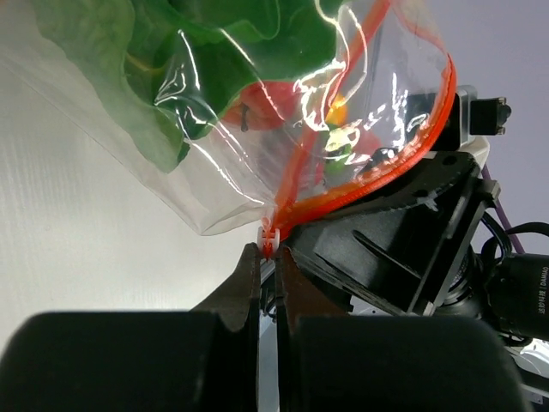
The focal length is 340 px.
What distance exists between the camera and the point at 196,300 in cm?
40.9

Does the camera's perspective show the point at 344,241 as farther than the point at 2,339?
No

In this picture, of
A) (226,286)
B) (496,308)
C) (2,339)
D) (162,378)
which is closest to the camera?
(162,378)

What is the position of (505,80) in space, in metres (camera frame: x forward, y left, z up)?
(0.693, -0.492, 0.270)

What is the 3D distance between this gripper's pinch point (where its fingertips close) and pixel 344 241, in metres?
0.051

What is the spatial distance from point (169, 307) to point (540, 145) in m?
0.795

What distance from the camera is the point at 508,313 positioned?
226mm

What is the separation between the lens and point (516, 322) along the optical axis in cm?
22.2

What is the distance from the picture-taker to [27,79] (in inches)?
7.14

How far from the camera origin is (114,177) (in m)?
0.253

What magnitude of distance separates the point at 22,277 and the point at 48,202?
0.050 meters

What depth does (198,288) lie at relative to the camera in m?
0.406

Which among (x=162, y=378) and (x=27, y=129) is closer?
(x=162, y=378)

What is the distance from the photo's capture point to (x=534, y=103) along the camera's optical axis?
0.680m

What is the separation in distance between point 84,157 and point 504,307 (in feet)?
1.013

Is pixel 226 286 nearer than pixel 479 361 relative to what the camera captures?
No

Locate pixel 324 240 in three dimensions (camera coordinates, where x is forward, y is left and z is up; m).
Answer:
(0.175, -0.027, -0.017)

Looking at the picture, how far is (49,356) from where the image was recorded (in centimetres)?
2.9

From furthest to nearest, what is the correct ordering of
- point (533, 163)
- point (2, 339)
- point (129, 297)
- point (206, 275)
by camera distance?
point (533, 163)
point (206, 275)
point (129, 297)
point (2, 339)

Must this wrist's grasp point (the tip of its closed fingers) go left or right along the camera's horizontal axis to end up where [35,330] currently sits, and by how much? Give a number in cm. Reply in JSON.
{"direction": "left", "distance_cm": 2.1}

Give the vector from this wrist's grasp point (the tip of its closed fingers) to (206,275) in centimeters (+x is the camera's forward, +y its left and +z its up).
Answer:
(26.6, 8.3, -6.6)

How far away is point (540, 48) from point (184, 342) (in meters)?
0.894

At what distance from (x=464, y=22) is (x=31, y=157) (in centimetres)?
83.2

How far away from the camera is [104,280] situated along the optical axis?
0.269m

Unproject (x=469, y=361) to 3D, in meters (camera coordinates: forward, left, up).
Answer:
(0.029, -0.018, -0.014)

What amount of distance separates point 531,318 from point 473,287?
38 mm

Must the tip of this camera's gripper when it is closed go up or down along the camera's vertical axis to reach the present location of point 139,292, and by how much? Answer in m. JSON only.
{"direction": "down", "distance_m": 0.060}
